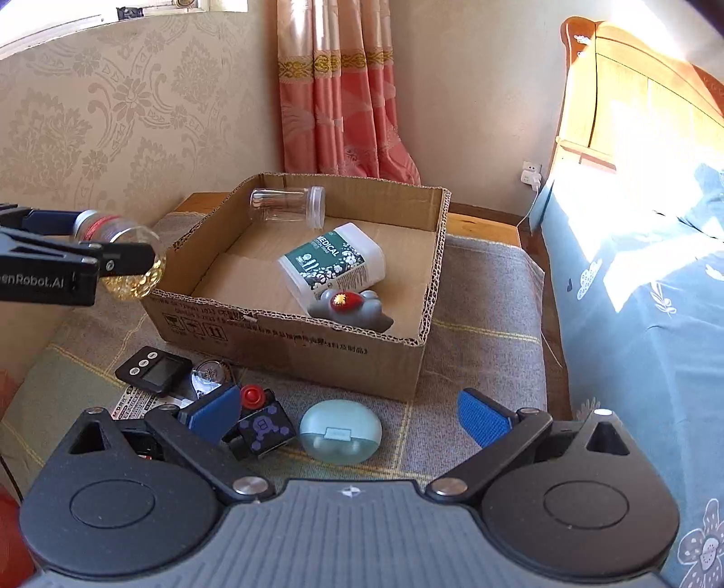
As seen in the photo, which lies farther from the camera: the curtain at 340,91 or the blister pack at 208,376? the curtain
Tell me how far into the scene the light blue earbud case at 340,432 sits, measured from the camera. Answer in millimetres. ~225 mm
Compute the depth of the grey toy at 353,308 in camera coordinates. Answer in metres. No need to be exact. ~0.23 m
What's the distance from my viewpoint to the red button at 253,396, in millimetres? ~230 mm
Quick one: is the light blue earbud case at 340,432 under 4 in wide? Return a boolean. true
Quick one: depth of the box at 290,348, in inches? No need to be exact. ~10 in
